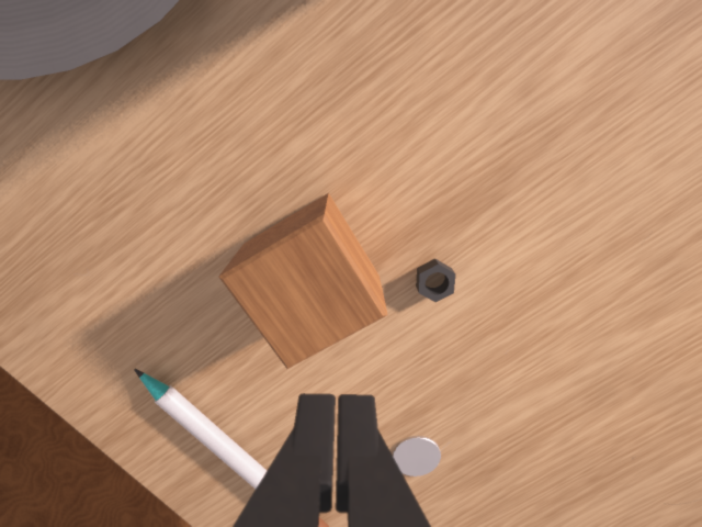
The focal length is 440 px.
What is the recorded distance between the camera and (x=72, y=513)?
1.804 feet

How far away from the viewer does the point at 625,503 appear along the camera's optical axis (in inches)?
9.87

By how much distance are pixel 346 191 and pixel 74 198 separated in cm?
11.8

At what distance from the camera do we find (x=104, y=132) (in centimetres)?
18.1

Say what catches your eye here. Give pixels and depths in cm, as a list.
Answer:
- nut [439,290]: 20.1 cm
- pen [205,430]: 21.9 cm
- coin [417,456]: 23.5 cm
- cube [306,282]: 15.6 cm

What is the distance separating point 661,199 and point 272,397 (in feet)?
0.670

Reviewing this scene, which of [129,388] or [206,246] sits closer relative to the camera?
[206,246]

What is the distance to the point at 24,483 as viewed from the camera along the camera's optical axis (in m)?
0.525

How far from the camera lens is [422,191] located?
19.1 centimetres

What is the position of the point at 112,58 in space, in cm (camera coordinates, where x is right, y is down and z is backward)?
(-9.4, -8.0, -17.2)

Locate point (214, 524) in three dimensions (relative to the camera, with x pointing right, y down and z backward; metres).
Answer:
(-0.078, 0.149, -0.251)

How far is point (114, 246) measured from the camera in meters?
0.197

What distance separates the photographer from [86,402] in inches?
8.79

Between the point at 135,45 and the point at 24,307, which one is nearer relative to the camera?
the point at 135,45

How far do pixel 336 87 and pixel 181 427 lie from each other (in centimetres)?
18.5

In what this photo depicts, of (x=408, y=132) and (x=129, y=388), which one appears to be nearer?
(x=408, y=132)

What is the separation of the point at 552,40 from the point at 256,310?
0.155m

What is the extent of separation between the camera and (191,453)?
23.5cm
